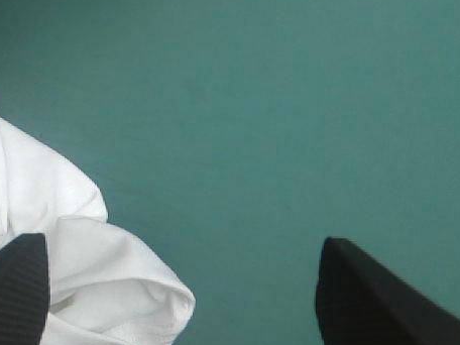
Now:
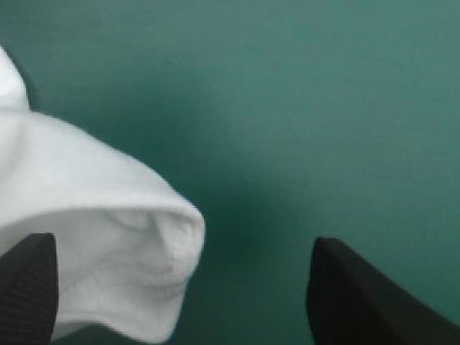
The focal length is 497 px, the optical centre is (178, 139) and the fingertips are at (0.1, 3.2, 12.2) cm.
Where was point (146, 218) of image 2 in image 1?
[167, 290]
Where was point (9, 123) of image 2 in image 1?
[118, 234]
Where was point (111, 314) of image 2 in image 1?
out of view
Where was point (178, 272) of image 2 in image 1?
[175, 328]
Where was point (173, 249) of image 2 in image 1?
[176, 314]
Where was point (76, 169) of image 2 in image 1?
[148, 262]
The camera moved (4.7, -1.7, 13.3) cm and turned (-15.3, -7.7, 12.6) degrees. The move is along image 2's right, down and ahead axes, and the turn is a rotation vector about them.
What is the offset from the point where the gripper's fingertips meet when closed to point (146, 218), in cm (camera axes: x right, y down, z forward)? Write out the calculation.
Match in image 1: (167, 290)
Lens distortion: small
Without the rotation = (167, 290) rotated by (15.3, 7.7, -12.6) degrees = (251, 146)
Shift in x = 251 - 146 = 105 px
Pixels from centre = 251 - 178 = 73 px
Depth = (focal length * move right - pixels from centre * move ahead) / shift = (497 * 4.7 - 73 * 13.3) / 105 = (2335.9 - 970.9) / 105 = 1365 / 105 = 13.0 cm
Right of the camera = (x - centre x) * depth / focal length = (146 - 178) * 13.0 / 497 = -0.8 cm
Down from the camera = (y - centre y) * depth / focal length = (218 - 139) * 13.0 / 497 = 2.1 cm
From the fingertips = (right, down, depth) - fingertips = (-0.8, 2.1, 13.0) - (0.1, 3.2, 12.2) = (-0.9, -1.1, 0.8) cm
Is that point where the fingertips would close? maybe
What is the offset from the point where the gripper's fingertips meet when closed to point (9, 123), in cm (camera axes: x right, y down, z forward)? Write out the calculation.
Match in image 1: (118, 234)
Lens distortion: small
Without the rotation = (118, 234) rotated by (15.3, 7.7, -12.6) degrees = (193, 104)
Shift in x = 193 - 9 = 184 px
Pixels from centre = 193 - 178 = 15 px
Depth = (focal length * move right - pixels from centre * move ahead) / shift = (497 * 4.7 - 15 * 13.3) / 184 = (2335.9 - 199.5) / 184 = 2136.4 / 184 = 11.6 cm
Right of the camera = (x - centre x) * depth / focal length = (9 - 178) * 11.6 / 497 = -3.9 cm
Down from the camera = (y - centre y) * depth / focal length = (123 - 139) * 11.6 / 497 = -0.4 cm
From the fingertips = (right, down, depth) - fingertips = (-3.9, -0.4, 11.6) - (0.1, 3.2, 12.2) = (-4.0, -3.6, -0.6) cm
Is that point where the fingertips would close? no
